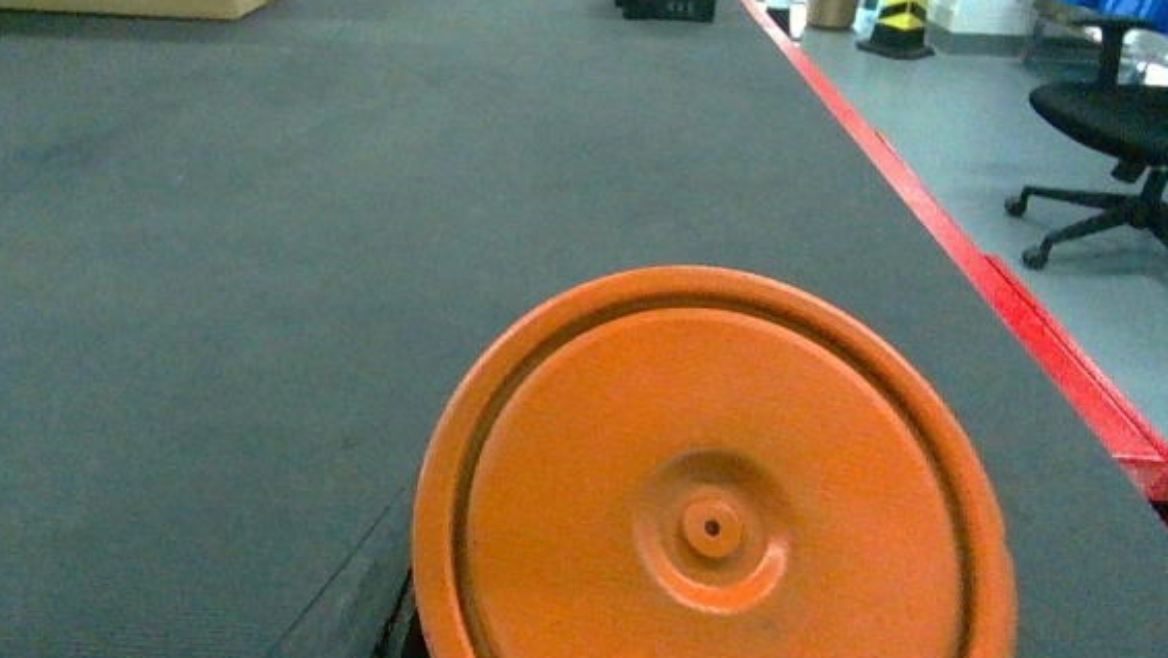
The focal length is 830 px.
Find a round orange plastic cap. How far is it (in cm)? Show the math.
Location: (710, 539)
Endpoints: (414, 519), (999, 519)
Apparent size = 999 - 414 = 585 px
Real size ≈ 4.7 cm
Depth = focal length × real size / apparent size = 830 × 4.7 / 585 = 6.7 cm
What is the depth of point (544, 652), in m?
0.066
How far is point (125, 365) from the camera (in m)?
0.475
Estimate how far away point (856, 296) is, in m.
0.578
